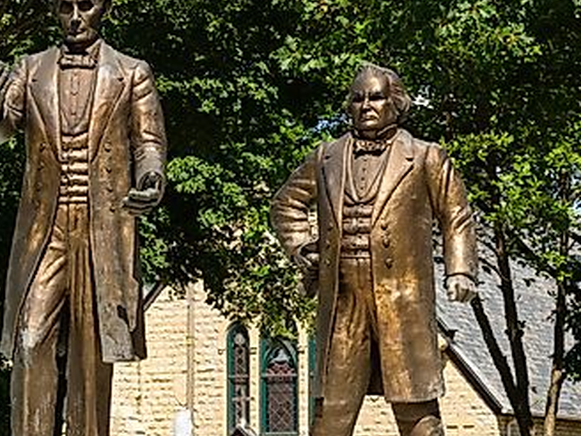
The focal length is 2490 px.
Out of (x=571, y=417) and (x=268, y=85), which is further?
(x=571, y=417)

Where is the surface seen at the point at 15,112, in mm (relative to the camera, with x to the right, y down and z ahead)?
(-1567, -600, 14155)

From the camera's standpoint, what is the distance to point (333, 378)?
14.5 metres

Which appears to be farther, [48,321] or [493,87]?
[493,87]

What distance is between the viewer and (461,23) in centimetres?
2411

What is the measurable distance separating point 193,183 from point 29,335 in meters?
17.1

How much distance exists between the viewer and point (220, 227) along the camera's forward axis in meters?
32.8

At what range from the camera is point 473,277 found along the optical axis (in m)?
14.5

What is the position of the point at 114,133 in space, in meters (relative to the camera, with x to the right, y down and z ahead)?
(-0.99, -0.47, 14.04)

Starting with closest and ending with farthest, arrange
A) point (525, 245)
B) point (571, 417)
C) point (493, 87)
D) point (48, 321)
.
point (48, 321) < point (493, 87) < point (525, 245) < point (571, 417)

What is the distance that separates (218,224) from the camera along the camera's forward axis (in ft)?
105

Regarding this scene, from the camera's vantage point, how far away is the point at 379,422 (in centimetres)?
5567

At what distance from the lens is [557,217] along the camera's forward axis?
31823 mm

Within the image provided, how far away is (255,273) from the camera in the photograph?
33462 mm

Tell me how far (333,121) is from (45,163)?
18993 millimetres

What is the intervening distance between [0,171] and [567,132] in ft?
24.2

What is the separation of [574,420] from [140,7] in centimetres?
2885

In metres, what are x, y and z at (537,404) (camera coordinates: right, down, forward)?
(5.26, 3.98, 53.06)

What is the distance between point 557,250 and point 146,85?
63.7 ft

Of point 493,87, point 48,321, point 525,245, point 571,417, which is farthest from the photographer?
point 571,417

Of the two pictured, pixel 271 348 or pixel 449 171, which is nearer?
pixel 449 171

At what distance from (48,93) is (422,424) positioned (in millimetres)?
2897

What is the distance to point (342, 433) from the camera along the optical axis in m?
14.4
